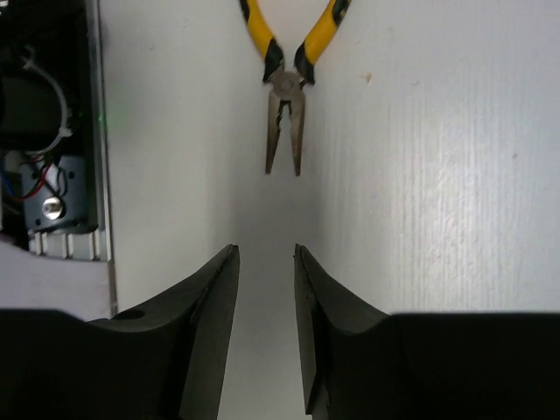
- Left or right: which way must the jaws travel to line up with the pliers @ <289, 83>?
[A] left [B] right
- [B]
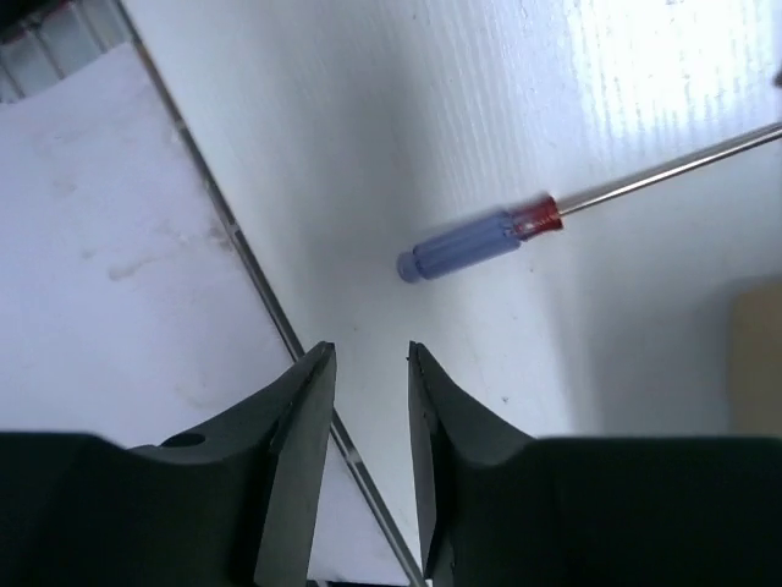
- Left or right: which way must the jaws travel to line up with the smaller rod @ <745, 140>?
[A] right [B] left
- [A]
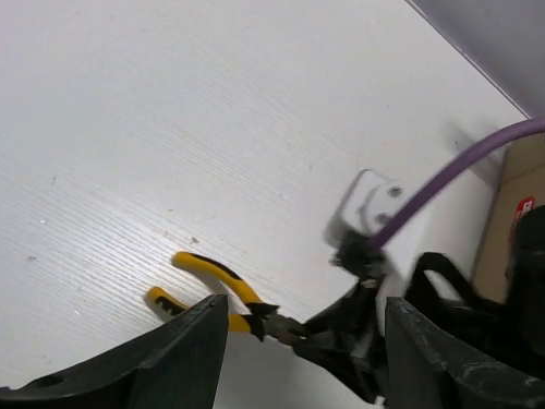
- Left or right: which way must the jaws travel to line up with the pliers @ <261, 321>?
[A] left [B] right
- [A]
